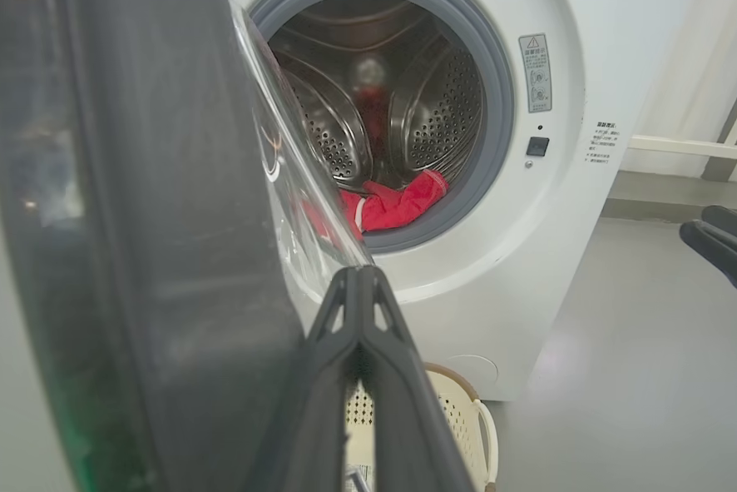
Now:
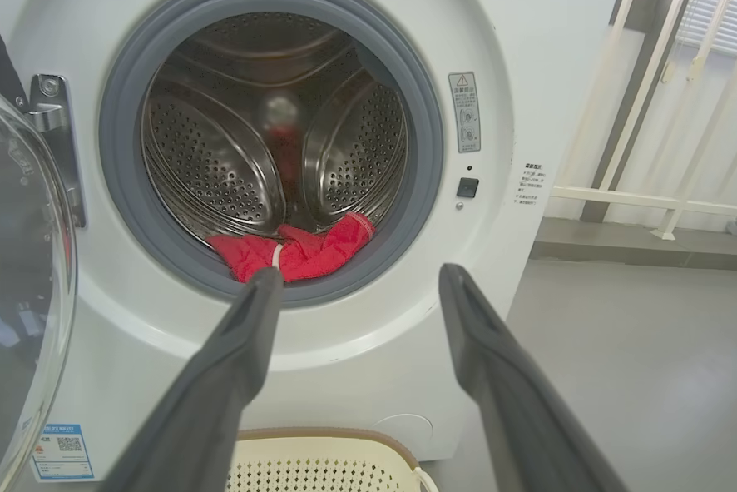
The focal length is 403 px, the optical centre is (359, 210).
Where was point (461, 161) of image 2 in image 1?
[531, 121]
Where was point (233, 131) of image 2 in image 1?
[326, 94]
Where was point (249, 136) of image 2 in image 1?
[340, 98]
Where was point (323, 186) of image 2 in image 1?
[408, 143]
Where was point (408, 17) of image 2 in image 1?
out of view
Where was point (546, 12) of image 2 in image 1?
out of view
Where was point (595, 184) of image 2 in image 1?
[721, 138]
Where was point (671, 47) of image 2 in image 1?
out of view
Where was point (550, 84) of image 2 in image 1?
[626, 43]
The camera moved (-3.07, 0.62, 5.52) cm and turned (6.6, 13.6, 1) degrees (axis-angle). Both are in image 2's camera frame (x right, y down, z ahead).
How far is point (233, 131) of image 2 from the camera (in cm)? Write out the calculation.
Match in image 1: (326, 94)
Lens distortion: small
Without the rotation = (326, 94) rotated by (-6.6, -13.6, -1) degrees = (226, 140)
Shift in y = 140 - 131 = 9 px, too small to triangulate
Depth ~ 73.9 cm
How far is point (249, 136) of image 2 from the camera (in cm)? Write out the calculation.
Match in image 1: (340, 98)
Lens distortion: small
Without the rotation = (340, 98) rotated by (-6.6, -13.6, -1) degrees = (241, 145)
Shift in y = 145 - 136 = 9 px, too small to triangulate
Depth ~ 75.5 cm
